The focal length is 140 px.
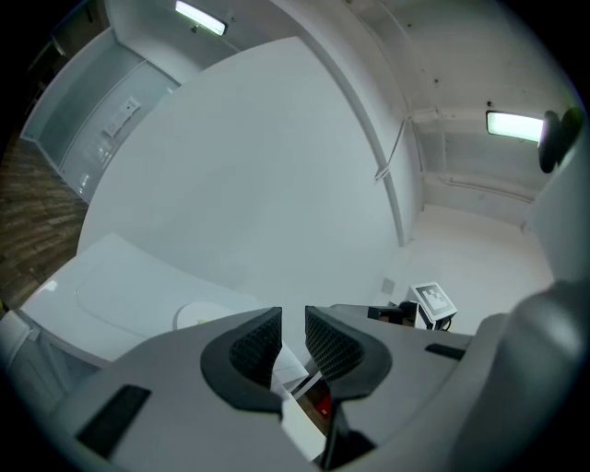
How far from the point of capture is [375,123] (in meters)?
0.693

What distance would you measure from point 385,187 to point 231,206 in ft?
3.903

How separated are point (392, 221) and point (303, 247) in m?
1.143

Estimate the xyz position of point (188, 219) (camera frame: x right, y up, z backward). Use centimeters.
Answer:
(-34.4, 5.9, -38.9)

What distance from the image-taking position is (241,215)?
19.00 inches

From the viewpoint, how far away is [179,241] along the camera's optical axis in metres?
0.386

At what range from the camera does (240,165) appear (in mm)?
434

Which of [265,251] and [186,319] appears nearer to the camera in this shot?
[186,319]

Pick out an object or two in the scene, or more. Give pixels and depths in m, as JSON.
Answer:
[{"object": "plate", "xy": [198, 314], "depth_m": 0.198}]

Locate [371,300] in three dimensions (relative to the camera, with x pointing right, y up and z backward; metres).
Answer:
(0.947, -0.779, -1.505)

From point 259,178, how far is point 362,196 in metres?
0.697

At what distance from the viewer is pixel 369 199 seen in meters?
0.908

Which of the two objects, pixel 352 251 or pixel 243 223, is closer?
pixel 243 223

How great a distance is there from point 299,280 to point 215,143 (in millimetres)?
705

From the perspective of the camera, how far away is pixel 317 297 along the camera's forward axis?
2.805 feet

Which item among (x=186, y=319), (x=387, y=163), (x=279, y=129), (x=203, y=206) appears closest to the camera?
(x=186, y=319)

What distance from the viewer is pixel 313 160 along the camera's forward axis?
58.8cm

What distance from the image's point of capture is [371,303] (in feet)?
5.133
